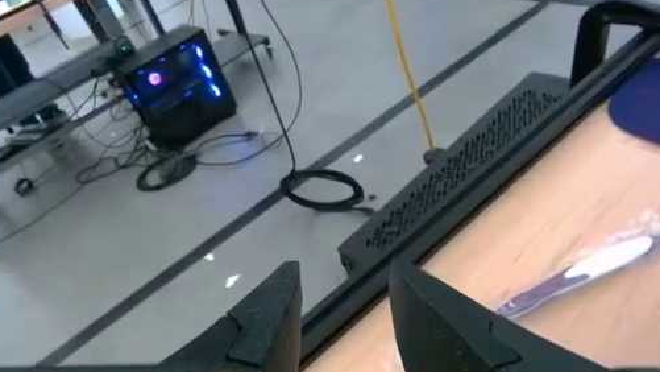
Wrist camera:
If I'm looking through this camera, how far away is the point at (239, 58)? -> 9.5 ft
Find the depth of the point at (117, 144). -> 8.2 ft
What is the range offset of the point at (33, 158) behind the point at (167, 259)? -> 3.4 ft
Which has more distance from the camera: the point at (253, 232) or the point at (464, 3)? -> The point at (464, 3)
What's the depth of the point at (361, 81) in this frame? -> 7.5 ft
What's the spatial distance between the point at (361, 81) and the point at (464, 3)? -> 3.0 ft
